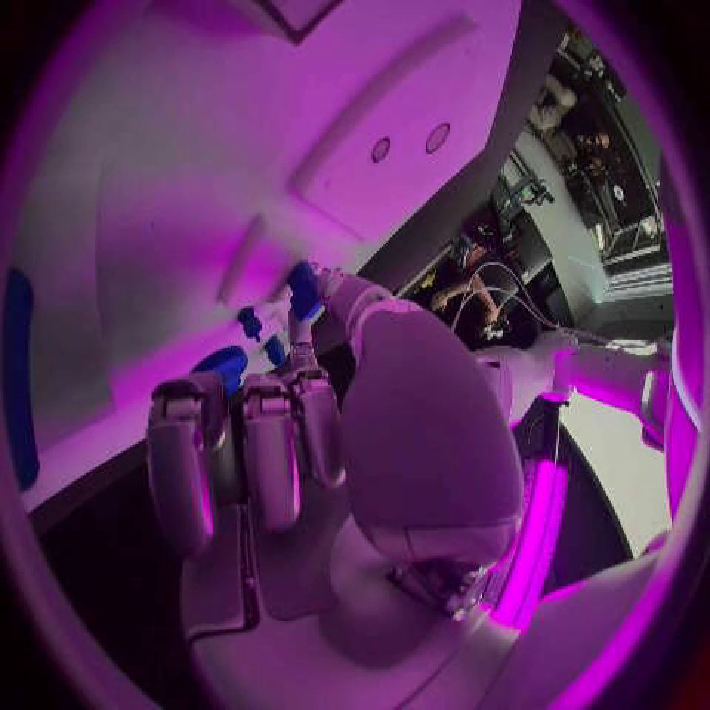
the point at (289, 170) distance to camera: 2.7 inches
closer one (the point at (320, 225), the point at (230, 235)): the point at (230, 235)
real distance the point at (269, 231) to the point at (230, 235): 0.8 inches
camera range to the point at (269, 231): 3.5 inches
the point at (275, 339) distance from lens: 8.4 inches
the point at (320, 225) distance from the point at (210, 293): 2.8 inches
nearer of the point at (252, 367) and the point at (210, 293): the point at (210, 293)
